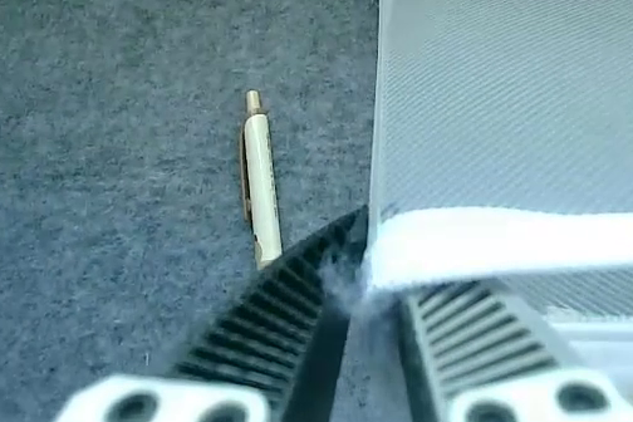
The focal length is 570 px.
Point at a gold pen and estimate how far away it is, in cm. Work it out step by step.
Position in the image: (259, 183)
Edge pixels: (241, 181), (273, 177)
Apparent span = √((273 - 241)² + (181 - 177)²) = 32 px
Physical span ≈ 1.4 cm
Depth = focal length × physical span / apparent span = 570 × 1.4 / 32 = 24.9 cm
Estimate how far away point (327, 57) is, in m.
0.260
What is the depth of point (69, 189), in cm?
24.6
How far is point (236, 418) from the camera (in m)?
0.074
